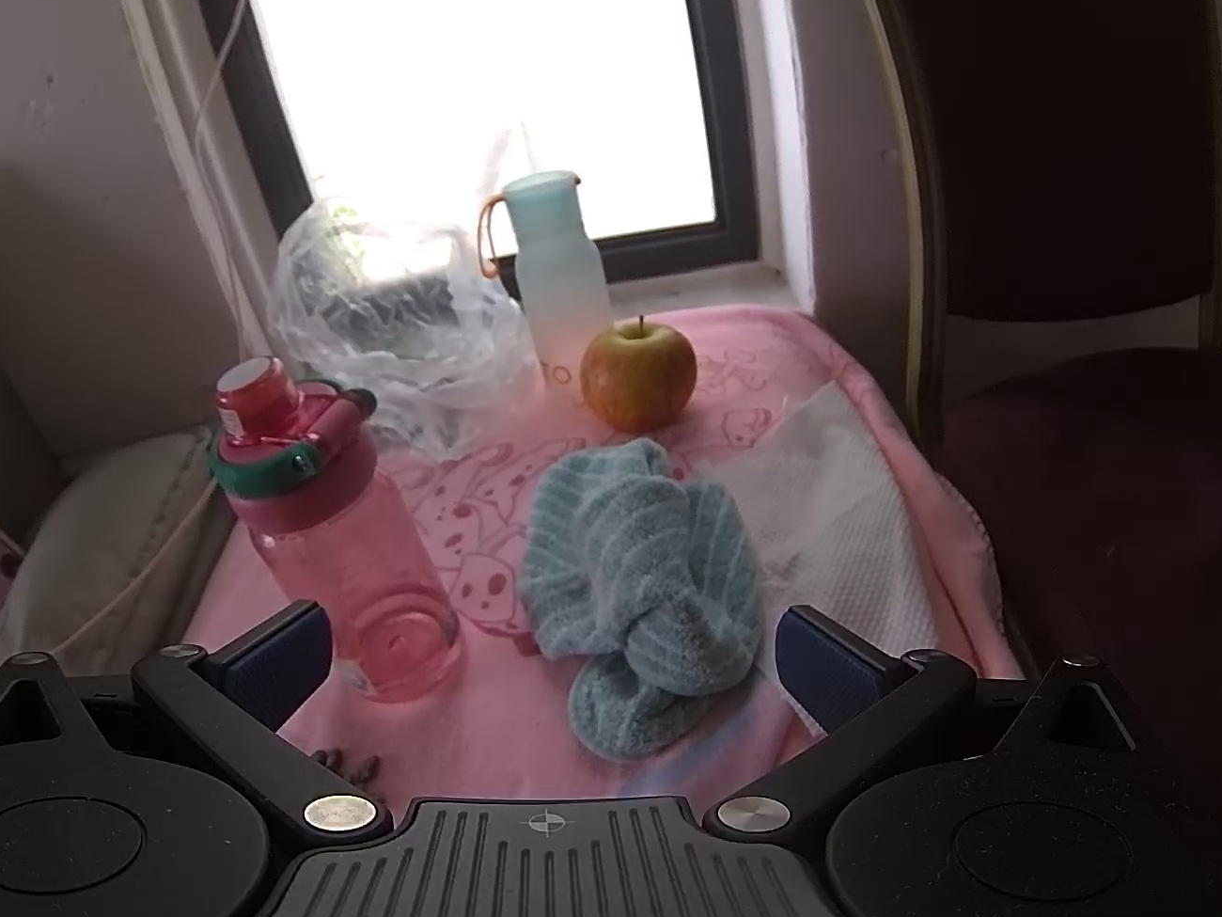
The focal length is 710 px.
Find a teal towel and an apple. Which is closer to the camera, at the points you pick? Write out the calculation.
Teal towel: pixel (641, 573), depth ≈ 27.7 cm
Apple: pixel (635, 365), depth ≈ 45.7 cm
Depths: 27.7 < 45.7
Answer: teal towel
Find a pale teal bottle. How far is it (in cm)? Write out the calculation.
Position in the image: (563, 289)
Edges: (520, 297), (602, 267)
Size in pixels = √((602 - 520)² + (297 - 267)²) = 87 px
Actual size ≈ 6.4 cm
Depth = focal length × actual size / size in pixels = 710 × 6.4 / 87 = 52.2 cm
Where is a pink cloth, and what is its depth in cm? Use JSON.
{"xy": [490, 735], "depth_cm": 32.0}
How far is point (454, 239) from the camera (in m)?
0.49
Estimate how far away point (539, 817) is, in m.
0.06
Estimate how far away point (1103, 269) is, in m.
0.43
